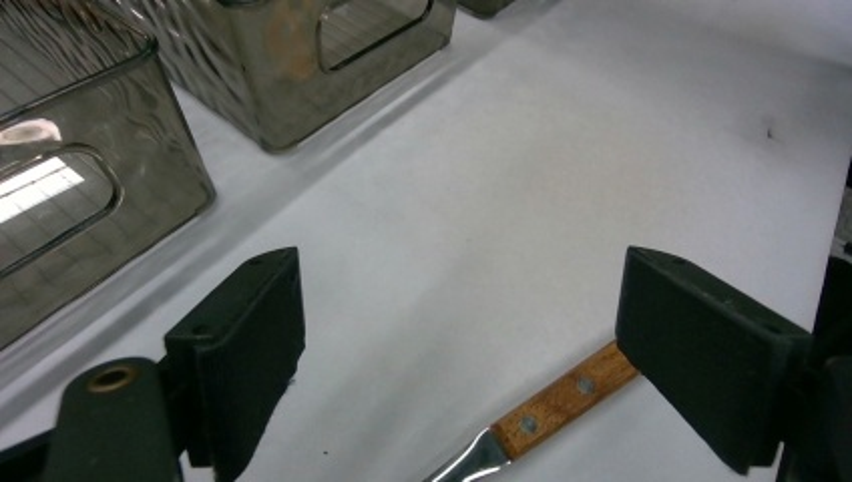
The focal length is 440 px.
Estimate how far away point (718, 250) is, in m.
0.213
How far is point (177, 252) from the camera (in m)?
0.182
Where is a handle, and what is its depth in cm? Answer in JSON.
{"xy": [561, 398], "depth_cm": 15.3}
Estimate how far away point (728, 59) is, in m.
0.315
